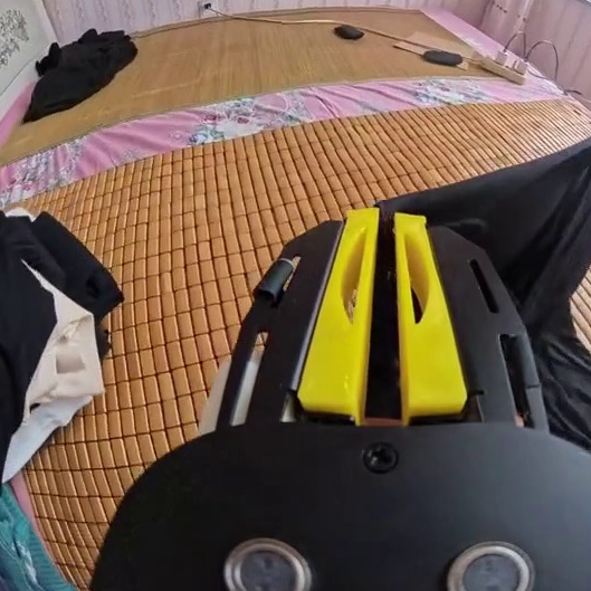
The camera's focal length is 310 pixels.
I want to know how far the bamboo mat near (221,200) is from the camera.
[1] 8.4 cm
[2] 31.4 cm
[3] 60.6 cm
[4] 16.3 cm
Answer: [3] 60.6 cm
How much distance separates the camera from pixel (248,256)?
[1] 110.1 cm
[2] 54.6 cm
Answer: [2] 54.6 cm
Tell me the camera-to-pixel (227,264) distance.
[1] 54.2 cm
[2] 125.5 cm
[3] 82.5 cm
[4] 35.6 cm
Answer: [1] 54.2 cm
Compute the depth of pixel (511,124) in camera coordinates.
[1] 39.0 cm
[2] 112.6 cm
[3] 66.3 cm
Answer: [3] 66.3 cm
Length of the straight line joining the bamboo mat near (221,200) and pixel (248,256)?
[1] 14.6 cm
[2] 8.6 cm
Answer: [1] 14.6 cm
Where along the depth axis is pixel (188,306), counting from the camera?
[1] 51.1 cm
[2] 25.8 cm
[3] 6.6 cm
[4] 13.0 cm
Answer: [1] 51.1 cm
